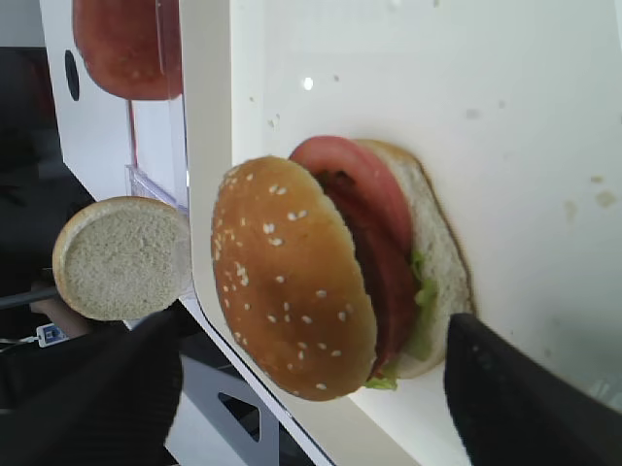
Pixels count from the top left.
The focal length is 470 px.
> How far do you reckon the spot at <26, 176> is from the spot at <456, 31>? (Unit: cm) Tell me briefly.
Going straight from the spot at <26, 176> to the spot at <456, 31> covers 328.6cm.
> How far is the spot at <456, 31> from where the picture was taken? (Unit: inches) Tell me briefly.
Looking through the camera, the spot at <456, 31> is about 5.6in away.
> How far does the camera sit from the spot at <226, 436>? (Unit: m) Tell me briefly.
From the viewpoint of this photo, the spot at <226, 436> is 0.436m away.
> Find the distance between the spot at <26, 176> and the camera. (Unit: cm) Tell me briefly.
From the viewpoint of this photo, the spot at <26, 176> is 289.7cm away.
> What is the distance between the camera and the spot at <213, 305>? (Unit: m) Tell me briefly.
From the lens, the spot at <213, 305> is about 0.291m away.
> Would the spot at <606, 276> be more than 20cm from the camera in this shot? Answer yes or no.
no
